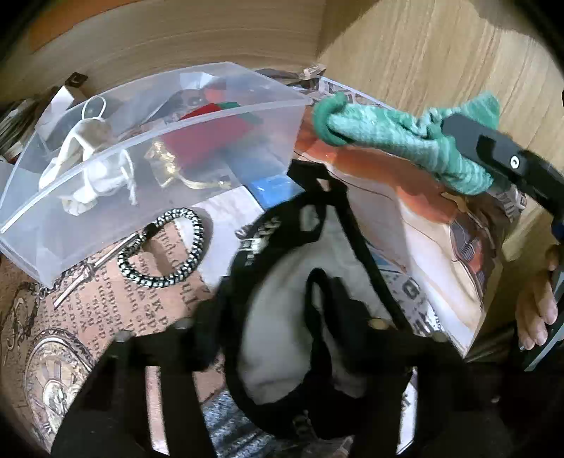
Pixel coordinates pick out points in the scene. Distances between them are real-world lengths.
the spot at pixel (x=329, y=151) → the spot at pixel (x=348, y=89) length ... 200 mm
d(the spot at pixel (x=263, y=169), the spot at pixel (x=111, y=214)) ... 123 mm
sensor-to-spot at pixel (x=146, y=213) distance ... 130 mm
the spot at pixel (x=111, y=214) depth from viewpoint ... 108 mm
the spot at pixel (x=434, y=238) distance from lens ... 158 mm
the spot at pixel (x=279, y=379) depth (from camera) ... 84 mm
